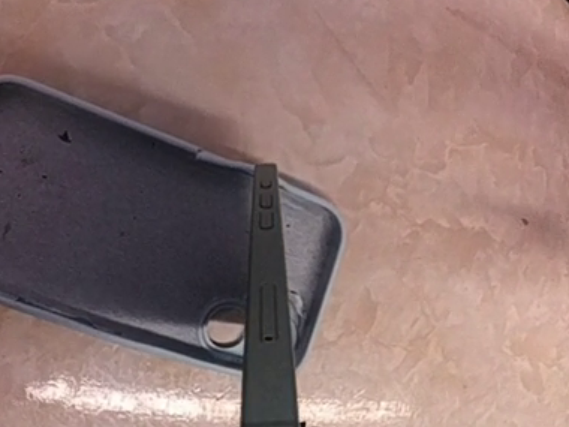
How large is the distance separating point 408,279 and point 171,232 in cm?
11.1

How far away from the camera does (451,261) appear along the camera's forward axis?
0.814 ft

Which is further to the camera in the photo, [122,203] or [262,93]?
[262,93]

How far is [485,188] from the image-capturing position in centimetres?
25.6

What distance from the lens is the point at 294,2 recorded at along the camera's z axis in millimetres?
211

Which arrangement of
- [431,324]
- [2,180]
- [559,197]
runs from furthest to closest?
[559,197]
[431,324]
[2,180]

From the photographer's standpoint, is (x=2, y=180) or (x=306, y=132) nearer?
(x=2, y=180)

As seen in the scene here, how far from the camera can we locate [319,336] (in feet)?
0.725

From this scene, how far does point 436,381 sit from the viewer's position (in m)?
0.248

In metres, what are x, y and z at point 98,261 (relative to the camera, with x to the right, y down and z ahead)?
(-0.067, 0.018, 0.182)

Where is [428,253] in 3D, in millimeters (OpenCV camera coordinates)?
(68, 19, 242)

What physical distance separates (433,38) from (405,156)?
0.062 metres

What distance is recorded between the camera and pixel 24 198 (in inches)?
6.72

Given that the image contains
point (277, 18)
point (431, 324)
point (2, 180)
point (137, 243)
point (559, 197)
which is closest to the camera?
point (2, 180)

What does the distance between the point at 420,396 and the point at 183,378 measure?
118mm

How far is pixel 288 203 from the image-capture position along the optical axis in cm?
20.8

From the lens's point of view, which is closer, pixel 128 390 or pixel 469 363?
pixel 128 390

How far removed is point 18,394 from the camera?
0.568ft

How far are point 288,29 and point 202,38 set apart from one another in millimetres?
37

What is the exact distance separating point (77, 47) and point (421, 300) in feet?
0.606

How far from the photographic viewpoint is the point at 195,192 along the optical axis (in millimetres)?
196

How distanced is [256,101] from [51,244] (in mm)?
96

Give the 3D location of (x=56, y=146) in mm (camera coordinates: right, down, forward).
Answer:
(-81, -23, 175)
